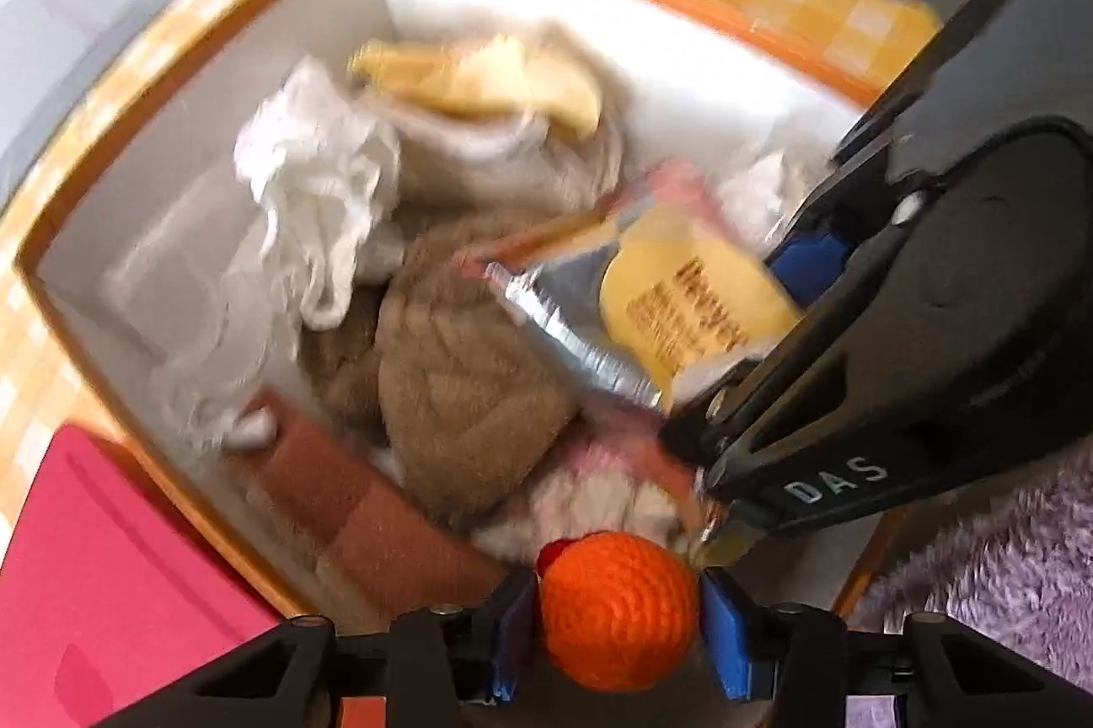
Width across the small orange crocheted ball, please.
3.3 centimetres.
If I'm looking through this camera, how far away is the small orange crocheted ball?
12.5 centimetres.
